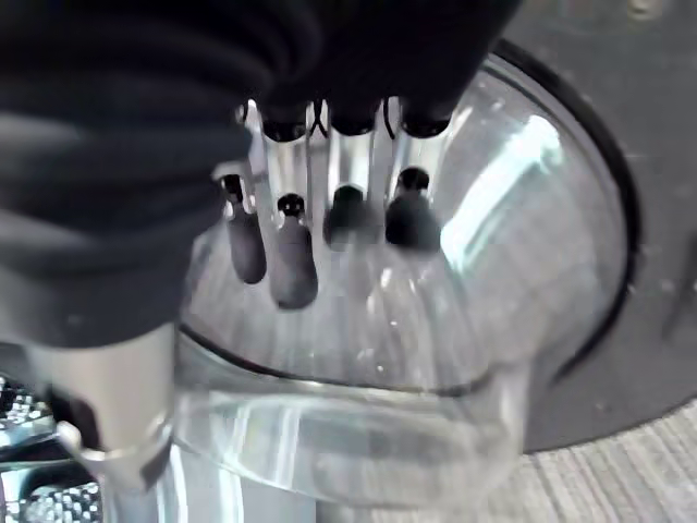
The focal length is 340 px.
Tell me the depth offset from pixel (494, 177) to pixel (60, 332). -104 mm
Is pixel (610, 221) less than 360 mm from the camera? yes
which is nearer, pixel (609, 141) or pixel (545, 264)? pixel (609, 141)
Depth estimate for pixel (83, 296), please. 63 mm
